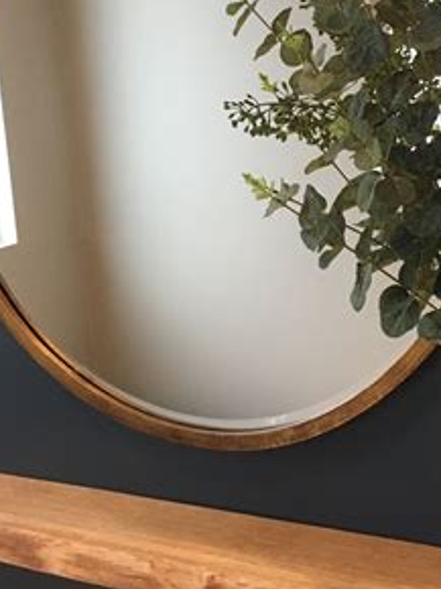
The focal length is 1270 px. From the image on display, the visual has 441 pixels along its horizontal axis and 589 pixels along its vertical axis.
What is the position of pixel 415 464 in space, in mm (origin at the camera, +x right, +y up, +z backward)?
(216, -187, -1416)

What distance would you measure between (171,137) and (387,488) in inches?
18.7

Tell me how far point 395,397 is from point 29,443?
567 mm

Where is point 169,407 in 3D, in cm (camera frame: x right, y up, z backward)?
(-6, -14, -156)

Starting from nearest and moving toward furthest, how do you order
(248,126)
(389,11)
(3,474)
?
(389,11), (248,126), (3,474)

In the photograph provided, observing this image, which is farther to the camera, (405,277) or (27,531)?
(27,531)

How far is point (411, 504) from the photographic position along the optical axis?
1.43 metres

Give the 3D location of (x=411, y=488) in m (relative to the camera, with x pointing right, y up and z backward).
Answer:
(0.21, -0.22, -1.43)

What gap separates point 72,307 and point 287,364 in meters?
0.32

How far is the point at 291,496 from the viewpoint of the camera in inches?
59.5

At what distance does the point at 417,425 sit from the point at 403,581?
6.9 inches

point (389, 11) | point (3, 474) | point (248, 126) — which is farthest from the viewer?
point (3, 474)

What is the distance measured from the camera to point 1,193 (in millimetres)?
1685

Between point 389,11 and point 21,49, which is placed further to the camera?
point 21,49

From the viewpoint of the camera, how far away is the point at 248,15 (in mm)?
1331

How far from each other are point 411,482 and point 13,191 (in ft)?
2.11

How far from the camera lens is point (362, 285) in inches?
47.9

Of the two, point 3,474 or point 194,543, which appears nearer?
point 194,543

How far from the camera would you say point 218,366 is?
4.95 feet

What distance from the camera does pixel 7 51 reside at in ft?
5.37

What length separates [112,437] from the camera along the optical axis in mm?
1656

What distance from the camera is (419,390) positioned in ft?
4.57

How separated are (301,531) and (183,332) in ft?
0.88
